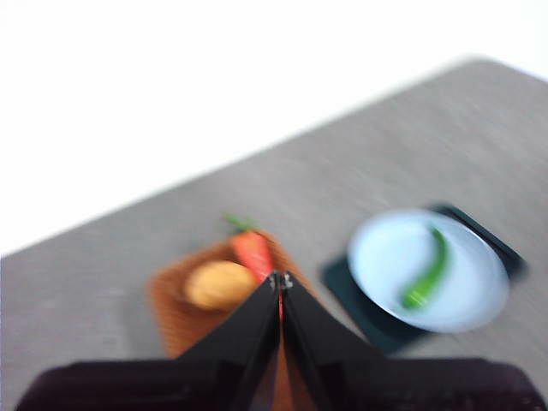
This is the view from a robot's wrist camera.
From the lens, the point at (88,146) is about 66.8 cm away.
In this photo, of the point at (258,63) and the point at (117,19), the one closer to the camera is the point at (117,19).
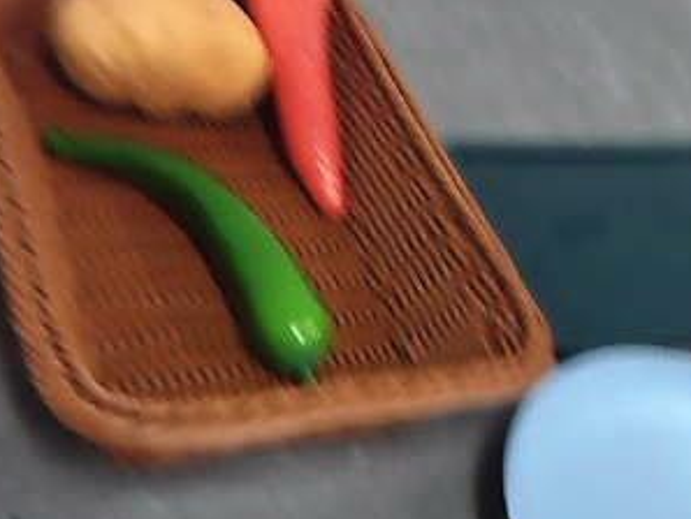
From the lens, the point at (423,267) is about 47.2 cm away.
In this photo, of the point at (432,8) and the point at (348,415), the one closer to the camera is the point at (348,415).
